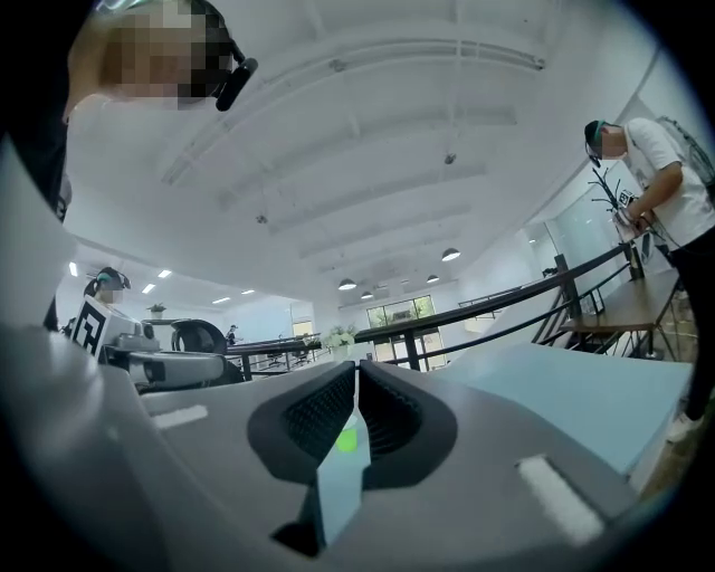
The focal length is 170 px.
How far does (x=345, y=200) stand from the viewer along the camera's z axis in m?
3.54

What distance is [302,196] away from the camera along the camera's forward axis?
3.14m

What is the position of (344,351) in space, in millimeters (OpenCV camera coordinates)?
(-63, 315, 719)

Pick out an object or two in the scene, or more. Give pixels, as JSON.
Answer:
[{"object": "green cup", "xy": [346, 441]}]

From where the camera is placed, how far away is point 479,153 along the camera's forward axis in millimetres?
2533

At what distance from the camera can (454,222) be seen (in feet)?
15.55

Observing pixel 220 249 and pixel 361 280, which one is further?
pixel 361 280

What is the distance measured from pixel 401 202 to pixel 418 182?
2.167 feet

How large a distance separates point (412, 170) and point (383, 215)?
1.43m

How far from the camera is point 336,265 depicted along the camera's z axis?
6257 millimetres

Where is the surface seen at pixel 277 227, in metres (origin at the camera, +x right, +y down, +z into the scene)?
(-2.004, -1.315, 3.855)

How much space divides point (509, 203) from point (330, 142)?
3.83m

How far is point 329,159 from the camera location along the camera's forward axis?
2.43m

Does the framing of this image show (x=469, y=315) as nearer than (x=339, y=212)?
Yes

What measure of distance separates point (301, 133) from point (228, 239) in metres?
2.56

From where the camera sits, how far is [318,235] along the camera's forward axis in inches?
179.21

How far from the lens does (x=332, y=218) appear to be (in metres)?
4.00

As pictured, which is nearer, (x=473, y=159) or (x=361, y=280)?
(x=473, y=159)
